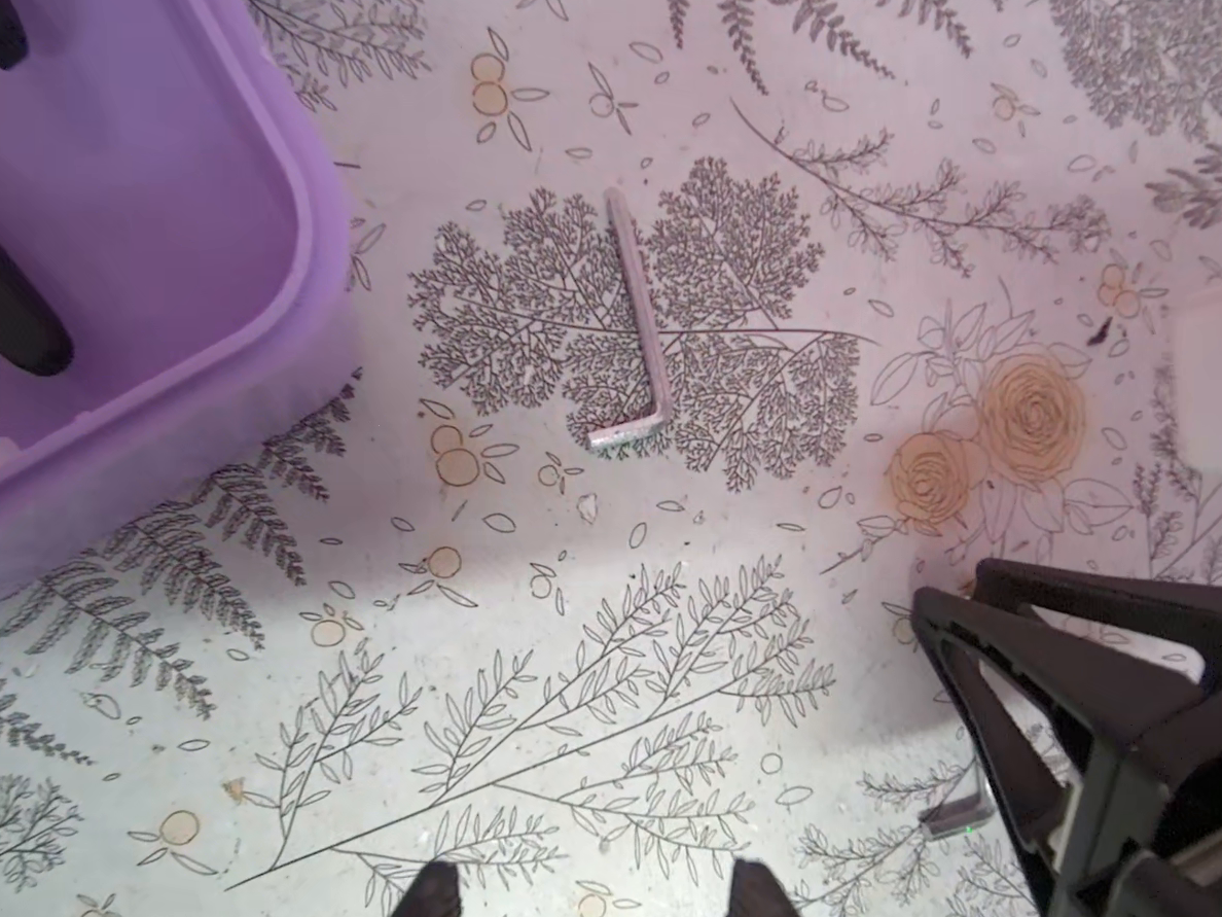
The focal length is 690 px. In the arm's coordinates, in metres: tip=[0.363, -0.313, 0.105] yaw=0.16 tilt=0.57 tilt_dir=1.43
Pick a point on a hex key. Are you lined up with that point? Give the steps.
Hex key: at (646, 329)
Going straight down, the gripper lands at: (525, 732)
Gap right in the picture ≈ 0.033 m
Gap up in the picture ≈ 0.104 m
Picture right, in the arm's axes = (cos(yaw), sin(yaw)) = (cos(0.16), sin(0.16)) = (0.987, 0.159)
Picture up, in the arm's axes = (-sin(yaw), cos(yaw)) = (-0.159, 0.987)
Move = gap right · picture right + gap up · picture up = 0.033 · (0.987, 0.159) + 0.104 · (-0.159, 0.987) = (0.016, 0.108) m
Goal = tip + move = (0.363, -0.313) + (0.016, 0.108) = (0.379, -0.205) m
Length of the move = √(0.016² + 0.108²) = 0.109 m
Lined up (within 0.02 m)? 0.109 ≥ 0.02, so no
